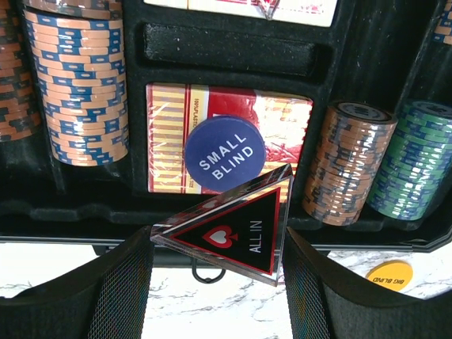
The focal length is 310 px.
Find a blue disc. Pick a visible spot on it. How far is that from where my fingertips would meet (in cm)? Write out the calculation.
Where the fingertips would meet: pixel (218, 233), depth ≈ 14.9 cm
Blue disc: pixel (225, 156), depth ≈ 18.0 cm
Ahead = object depth - fingertip depth = 18.0 - 14.9 = 3.1 cm
Right of the fingertips ≈ 0.3 cm
Down from the fingertips ≈ -4.0 cm
Straight-line distance = √(ahead² + right² + down²) = √(3.1² + 0.3² + (-4.0)²) = 5.1 cm
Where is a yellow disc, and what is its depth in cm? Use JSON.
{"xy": [392, 275], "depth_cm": 30.1}
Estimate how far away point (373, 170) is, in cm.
18.0
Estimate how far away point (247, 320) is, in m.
0.325
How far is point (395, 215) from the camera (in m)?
0.199
